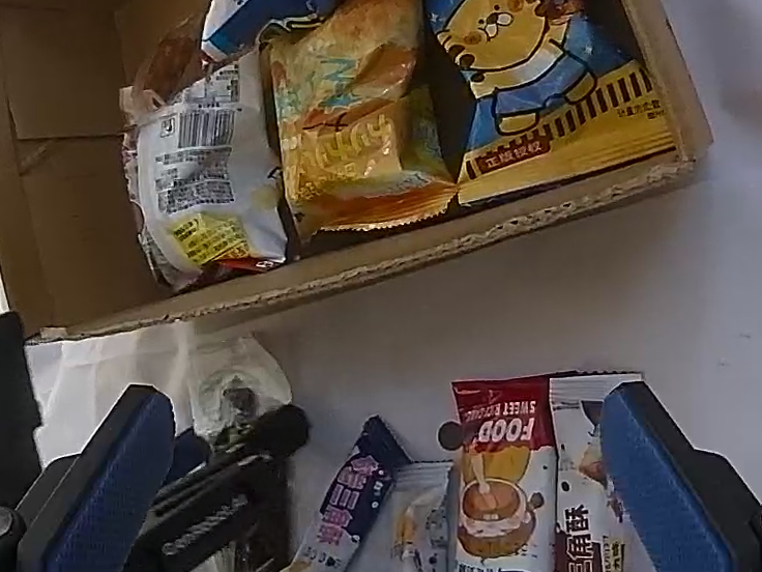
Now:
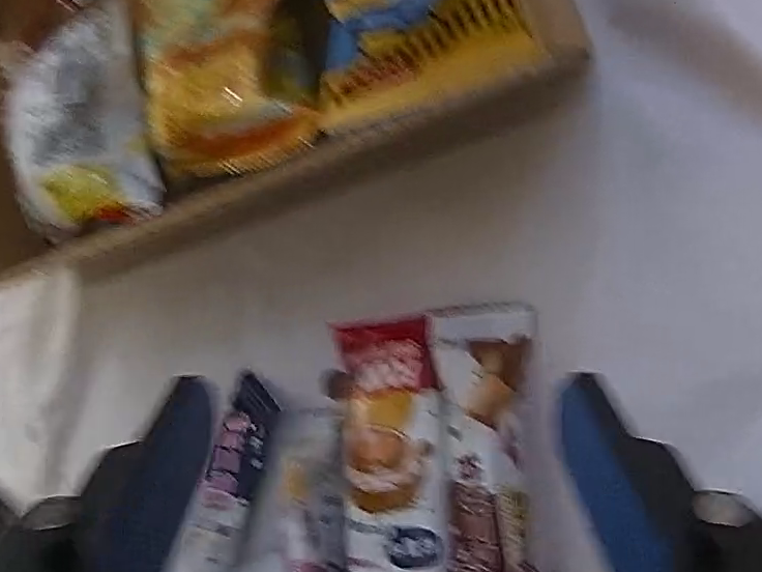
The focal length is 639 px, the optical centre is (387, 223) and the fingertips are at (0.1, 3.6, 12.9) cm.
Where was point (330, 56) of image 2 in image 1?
[469, 132]
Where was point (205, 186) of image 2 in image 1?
[338, 244]
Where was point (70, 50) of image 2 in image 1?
[200, 101]
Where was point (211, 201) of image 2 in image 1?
[345, 261]
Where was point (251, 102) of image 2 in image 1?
[388, 169]
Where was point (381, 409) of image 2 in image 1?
[497, 462]
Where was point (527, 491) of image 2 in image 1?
[624, 541]
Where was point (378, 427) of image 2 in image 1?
[493, 478]
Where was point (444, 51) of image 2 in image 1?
[575, 133]
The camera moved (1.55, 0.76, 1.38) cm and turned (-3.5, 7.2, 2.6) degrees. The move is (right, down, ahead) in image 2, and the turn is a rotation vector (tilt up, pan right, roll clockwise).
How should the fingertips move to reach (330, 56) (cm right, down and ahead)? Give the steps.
In image 1: (469, 132)
Lens distortion: small
Corrected for the turn = (469, 132) rotated by (3.5, -7.2, -2.6) degrees = (384, 91)
Parallax in x = 384 − 330 = 54 px
Pixels from centre = 384 − 387 = -3 px
Depth = (focal length × move right − pixels from centre × move ahead) / parallax = (639 × 1.55 − (-3) × 1.38) / 54 = (990.45 − (-4.14)) / 54 = 994.59 / 54 = 18.4 cm
Right of the camera = (x − centre x) × depth / focal length = (330 − 387) × 18.4 / 639 = -1.6 cm
Down from the camera = (y − centre y) × depth / focal length = (56 − 223) × 18.4 / 639 = -4.8 cm
Offset = (right, down, depth) − fingertips = (-1.6, -4.8, 18.4) − (0.1, 3.6, 12.9) = (-1.7, -8.4, 5.5) cm
Between the fingers? no
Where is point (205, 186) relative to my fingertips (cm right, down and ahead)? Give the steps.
In image 1: (338, 244)
Lens distortion: too large to triangulate
Depth ≈ 22.3 cm
Right of the camera = (x − centre x) × depth / focal length = (205 − 387) × 22.3 / 639 = -6.4 cm
Down from the camera = (y − centre y) × depth / focal length = (186 − 223) × 22.3 / 639 = -1.3 cm
Offset = (right, down, depth) − fingertips = (-6.4, -1.3, 22.3) − (0.1, 3.6, 12.9) = (-6.5, -4.9, 9.4) cm
Between the fingers? no
